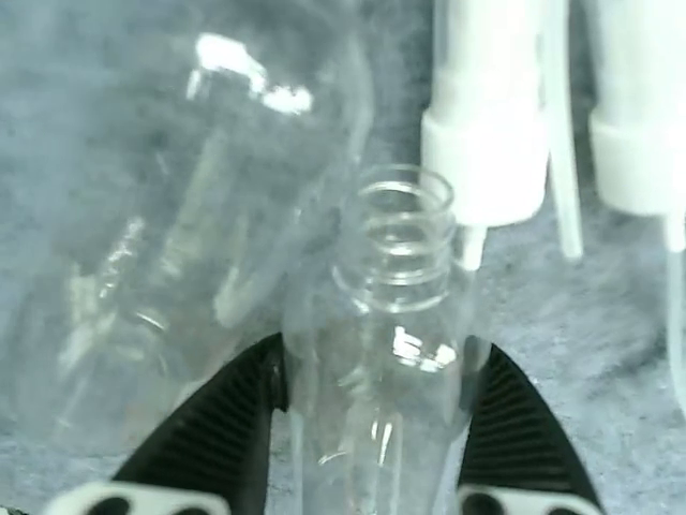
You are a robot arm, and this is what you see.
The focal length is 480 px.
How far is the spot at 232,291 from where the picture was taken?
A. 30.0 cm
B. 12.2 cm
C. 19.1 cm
B. 12.2 cm
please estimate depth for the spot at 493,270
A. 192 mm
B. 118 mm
B. 118 mm
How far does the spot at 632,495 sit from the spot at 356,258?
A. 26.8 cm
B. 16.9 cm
B. 16.9 cm
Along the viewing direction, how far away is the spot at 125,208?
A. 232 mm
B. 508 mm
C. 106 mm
C. 106 mm
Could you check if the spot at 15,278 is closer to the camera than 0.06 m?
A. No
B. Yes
A. No
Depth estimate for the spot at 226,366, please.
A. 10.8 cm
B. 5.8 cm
A. 10.8 cm
